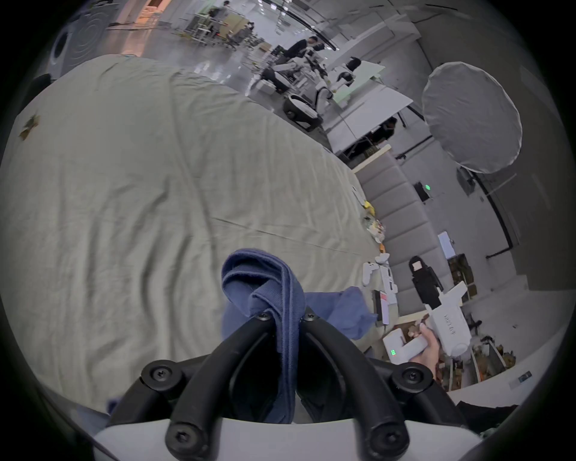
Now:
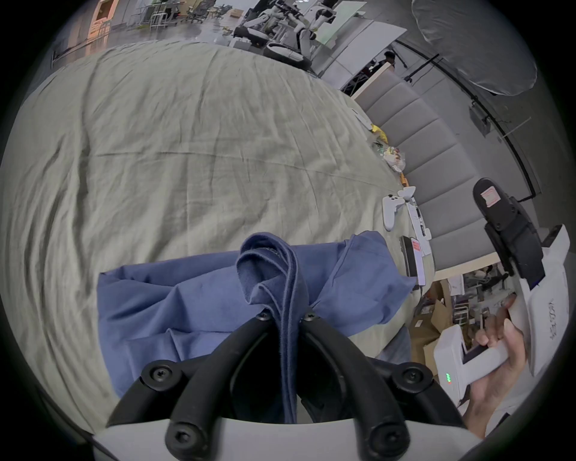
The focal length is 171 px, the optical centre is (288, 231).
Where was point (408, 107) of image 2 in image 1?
[396, 188]
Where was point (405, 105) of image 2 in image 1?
[394, 185]
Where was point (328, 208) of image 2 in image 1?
[333, 273]
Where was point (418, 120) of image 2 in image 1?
[402, 200]
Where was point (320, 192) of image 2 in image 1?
[330, 263]
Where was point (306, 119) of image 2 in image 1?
[324, 205]
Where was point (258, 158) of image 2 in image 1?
[303, 241]
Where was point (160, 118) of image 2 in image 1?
[250, 200]
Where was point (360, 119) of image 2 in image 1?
[357, 196]
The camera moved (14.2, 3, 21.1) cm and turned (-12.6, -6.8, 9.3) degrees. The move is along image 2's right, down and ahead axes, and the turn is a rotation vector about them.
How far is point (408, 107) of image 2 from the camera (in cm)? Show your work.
In image 1: (396, 188)
Lens distortion: too large to triangulate
Depth ≈ 58.0 cm
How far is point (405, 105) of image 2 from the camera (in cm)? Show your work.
In image 1: (394, 185)
Lens distortion: too large to triangulate
Depth ≈ 59.3 cm
